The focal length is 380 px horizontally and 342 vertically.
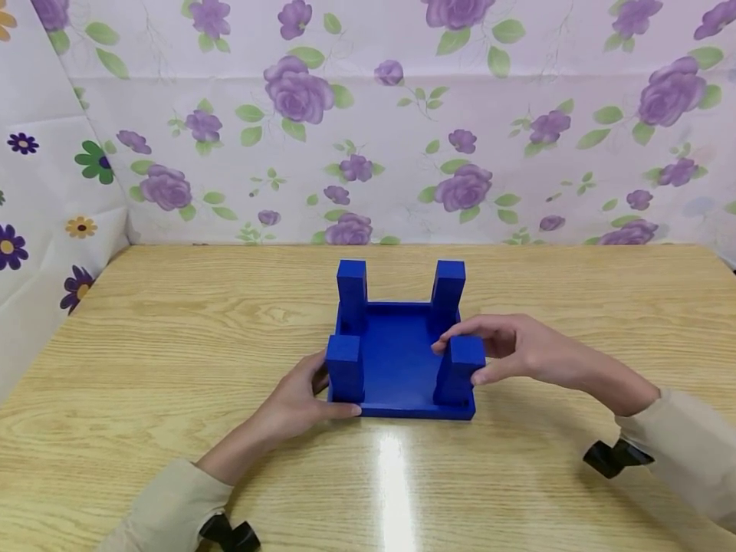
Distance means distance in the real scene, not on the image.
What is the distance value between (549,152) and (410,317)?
1.041ft

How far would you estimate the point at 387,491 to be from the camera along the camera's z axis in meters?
0.38

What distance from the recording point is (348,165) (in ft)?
1.80

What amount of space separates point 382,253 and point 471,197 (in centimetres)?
17.1

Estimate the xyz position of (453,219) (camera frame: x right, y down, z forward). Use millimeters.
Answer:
(140, -104, 622)

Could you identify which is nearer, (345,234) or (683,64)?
(683,64)

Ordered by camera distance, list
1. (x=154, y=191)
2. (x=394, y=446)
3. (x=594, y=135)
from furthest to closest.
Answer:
1. (x=154, y=191)
2. (x=594, y=135)
3. (x=394, y=446)

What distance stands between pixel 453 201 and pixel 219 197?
14.50 inches

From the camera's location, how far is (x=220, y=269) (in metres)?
0.62

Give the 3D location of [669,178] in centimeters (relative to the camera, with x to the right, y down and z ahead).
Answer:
(44.0, -15.9, 56.6)

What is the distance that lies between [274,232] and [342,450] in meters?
0.39

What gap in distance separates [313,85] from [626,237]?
56.0 centimetres

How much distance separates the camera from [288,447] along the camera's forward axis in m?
0.41

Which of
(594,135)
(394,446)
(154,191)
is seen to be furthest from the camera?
(154,191)

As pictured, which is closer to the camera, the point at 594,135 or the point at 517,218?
the point at 594,135

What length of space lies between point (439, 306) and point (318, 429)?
0.700 ft

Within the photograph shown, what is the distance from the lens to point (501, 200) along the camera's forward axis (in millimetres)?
597

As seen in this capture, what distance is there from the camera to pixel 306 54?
442 millimetres

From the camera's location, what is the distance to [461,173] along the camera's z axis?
56.5cm

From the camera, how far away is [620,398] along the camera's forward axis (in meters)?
0.32

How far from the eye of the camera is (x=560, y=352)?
0.33 metres

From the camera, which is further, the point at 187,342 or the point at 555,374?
the point at 187,342

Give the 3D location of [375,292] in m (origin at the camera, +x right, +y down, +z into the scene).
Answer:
(0.010, 0.026, 0.550)
